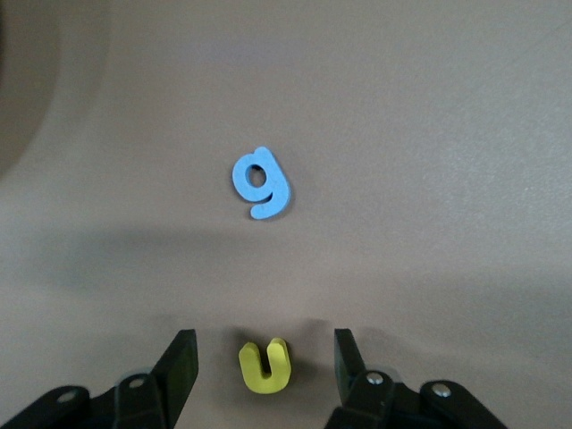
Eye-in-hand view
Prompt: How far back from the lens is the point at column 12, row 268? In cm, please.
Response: 19.8

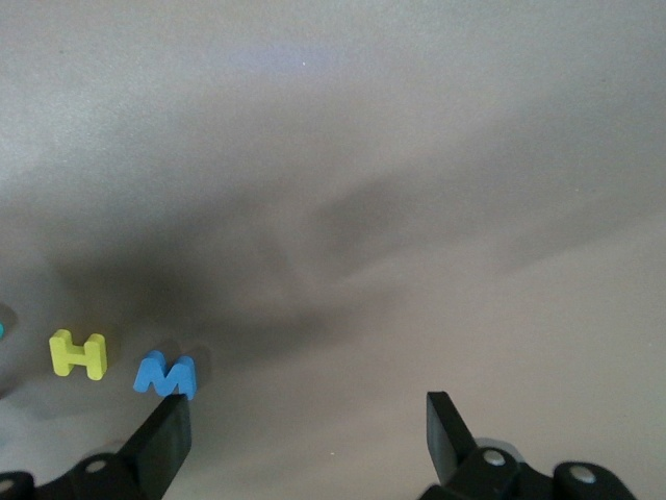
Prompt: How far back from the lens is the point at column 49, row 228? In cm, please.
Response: 21.6

